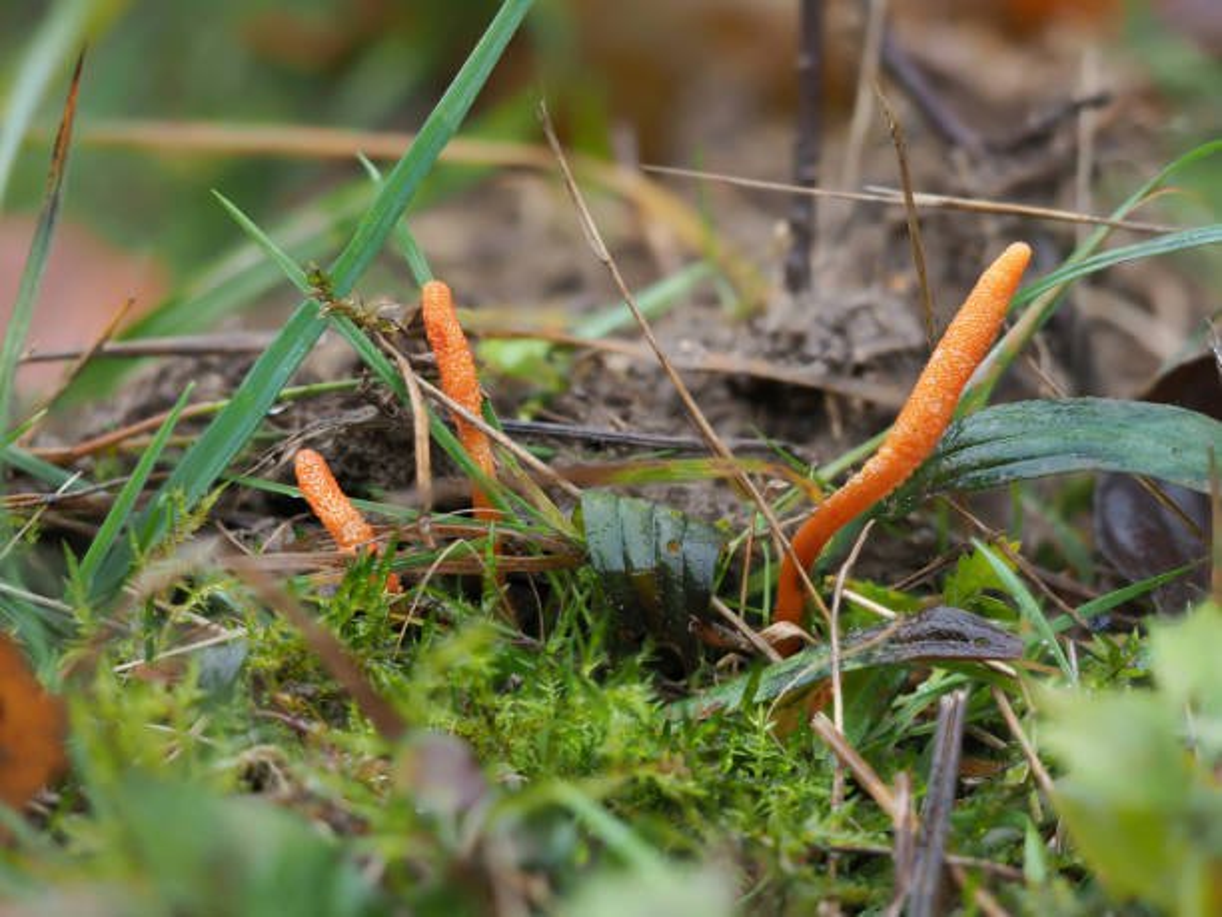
Operator: Estimate how far from the lens the cordyceps militaris fruiting body at (x=909, y=422) is. Report lengths in metres. Format: JSON
Robot: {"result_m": 0.167}
Operator: Work out how far the green grass blade at (x=130, y=494) is from the camera's viewpoint. Report lengths in metres. Format: JSON
Robot: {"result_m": 0.177}
Operator: How long would the cordyceps militaris fruiting body at (x=909, y=422) be if I held it up to a ruler, in metres? Format: JSON
Robot: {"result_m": 0.039}
